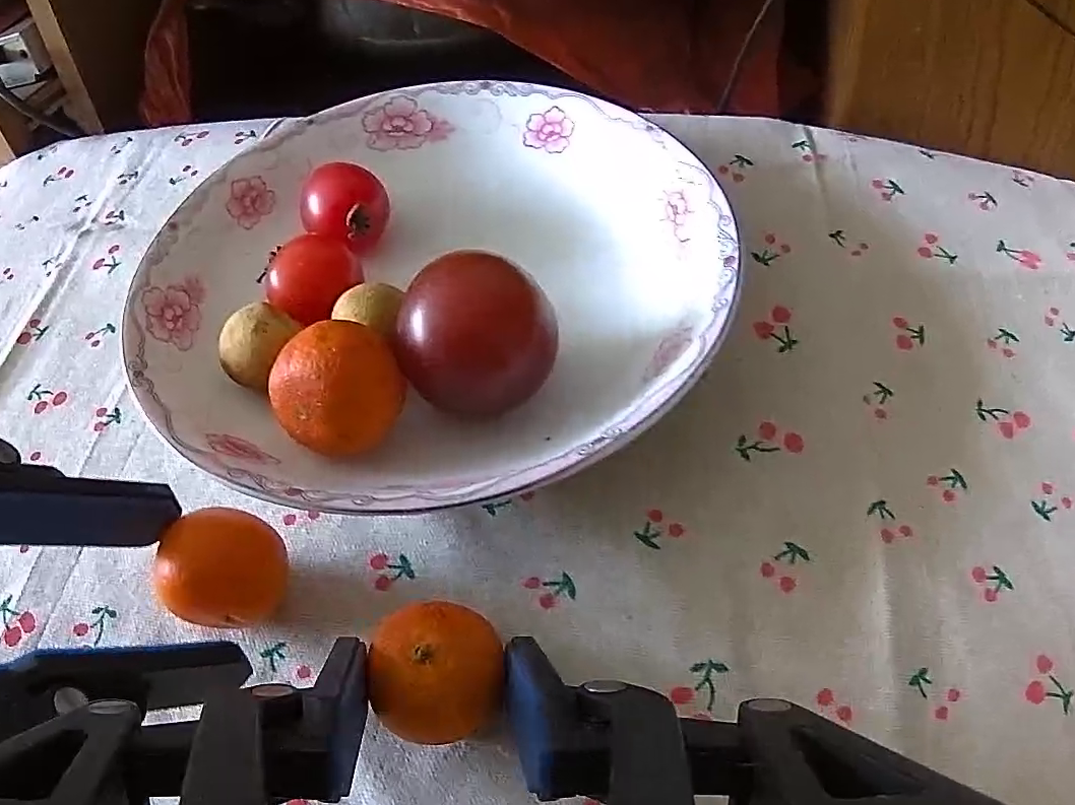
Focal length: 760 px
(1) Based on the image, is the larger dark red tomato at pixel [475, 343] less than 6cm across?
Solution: yes
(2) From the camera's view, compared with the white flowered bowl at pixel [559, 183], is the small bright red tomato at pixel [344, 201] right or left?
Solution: left
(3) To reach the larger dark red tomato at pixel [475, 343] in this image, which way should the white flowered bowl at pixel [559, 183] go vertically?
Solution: down
